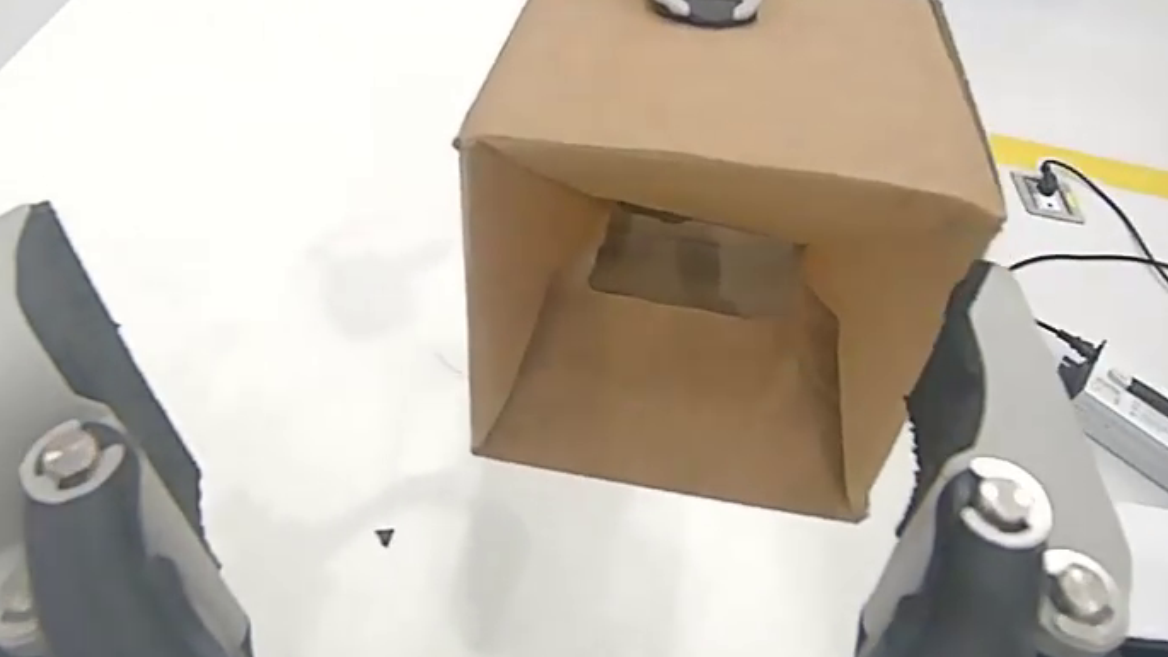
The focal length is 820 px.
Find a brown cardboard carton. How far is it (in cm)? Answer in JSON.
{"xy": [679, 364], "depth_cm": 17.1}
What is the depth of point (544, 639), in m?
0.308
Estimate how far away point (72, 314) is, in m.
0.091
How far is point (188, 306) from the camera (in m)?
0.382
